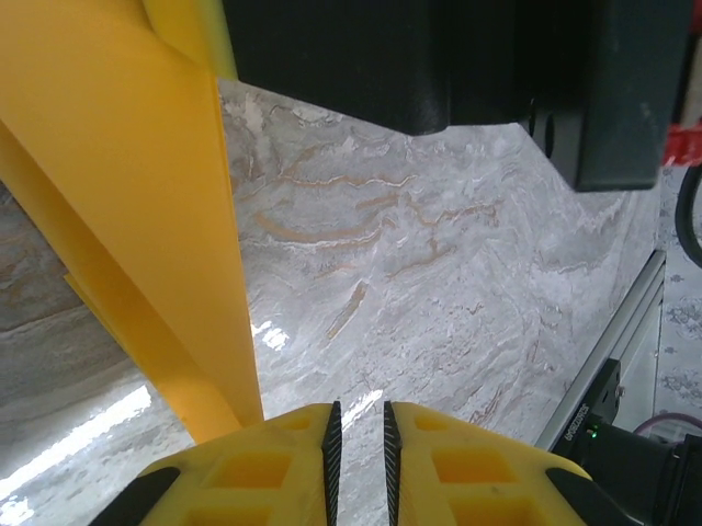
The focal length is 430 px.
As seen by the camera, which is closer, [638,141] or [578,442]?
[638,141]

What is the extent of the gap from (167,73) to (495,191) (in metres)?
0.164

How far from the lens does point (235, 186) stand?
115mm

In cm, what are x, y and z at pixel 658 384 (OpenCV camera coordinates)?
(44.9, 17.9, 63.2)

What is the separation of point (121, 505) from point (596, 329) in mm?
402

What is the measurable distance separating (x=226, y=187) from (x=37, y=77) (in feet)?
0.139

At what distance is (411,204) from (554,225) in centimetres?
14.8

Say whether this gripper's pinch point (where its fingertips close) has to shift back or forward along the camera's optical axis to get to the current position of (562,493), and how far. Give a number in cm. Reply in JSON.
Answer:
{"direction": "back", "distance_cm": 3.7}

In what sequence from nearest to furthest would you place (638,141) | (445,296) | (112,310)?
(638,141) → (112,310) → (445,296)

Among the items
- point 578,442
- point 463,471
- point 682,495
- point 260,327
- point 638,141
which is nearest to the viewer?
point 638,141

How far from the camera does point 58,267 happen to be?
8.9 centimetres

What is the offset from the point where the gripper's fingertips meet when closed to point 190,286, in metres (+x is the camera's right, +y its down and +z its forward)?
(-0.041, -0.030, 0.009)

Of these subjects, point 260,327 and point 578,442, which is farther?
point 578,442

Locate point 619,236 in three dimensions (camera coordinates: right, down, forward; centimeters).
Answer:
(23.8, -2.5, 38.6)

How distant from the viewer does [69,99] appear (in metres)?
0.081

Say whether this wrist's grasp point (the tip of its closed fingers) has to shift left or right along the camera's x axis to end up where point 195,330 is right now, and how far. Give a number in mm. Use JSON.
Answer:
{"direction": "left", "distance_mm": 40}

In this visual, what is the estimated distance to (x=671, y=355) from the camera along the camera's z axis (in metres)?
0.600

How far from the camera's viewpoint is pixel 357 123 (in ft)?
0.468

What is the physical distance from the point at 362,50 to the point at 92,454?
0.343 ft

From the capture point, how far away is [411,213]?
0.170m

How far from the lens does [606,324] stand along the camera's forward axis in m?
0.397

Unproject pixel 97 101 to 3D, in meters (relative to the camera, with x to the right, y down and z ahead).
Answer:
(-0.052, -0.032, 0.085)

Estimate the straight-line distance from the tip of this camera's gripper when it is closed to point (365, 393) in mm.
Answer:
75

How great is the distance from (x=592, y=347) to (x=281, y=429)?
1.246 feet

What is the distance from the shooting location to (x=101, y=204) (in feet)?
0.285

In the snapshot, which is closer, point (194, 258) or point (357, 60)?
point (357, 60)

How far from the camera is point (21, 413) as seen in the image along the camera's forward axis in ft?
0.290
